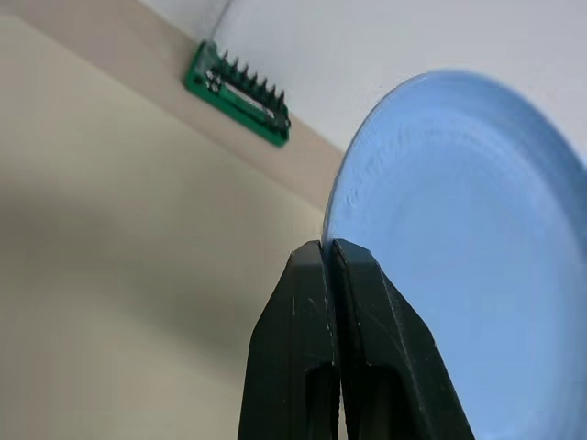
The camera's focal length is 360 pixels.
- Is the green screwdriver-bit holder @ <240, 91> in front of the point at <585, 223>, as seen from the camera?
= no
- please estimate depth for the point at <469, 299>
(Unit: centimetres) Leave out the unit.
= 15.0
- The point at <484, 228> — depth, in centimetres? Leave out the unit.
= 17.0
